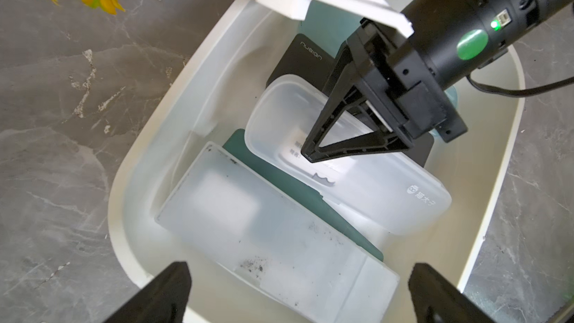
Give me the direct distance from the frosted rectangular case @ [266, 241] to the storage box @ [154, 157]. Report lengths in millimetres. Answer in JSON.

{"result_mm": 106}

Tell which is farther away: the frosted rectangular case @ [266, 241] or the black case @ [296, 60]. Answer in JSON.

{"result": "black case"}

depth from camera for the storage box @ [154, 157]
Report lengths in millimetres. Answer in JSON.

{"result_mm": 169}

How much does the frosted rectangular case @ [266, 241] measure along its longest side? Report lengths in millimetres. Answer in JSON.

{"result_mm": 210}

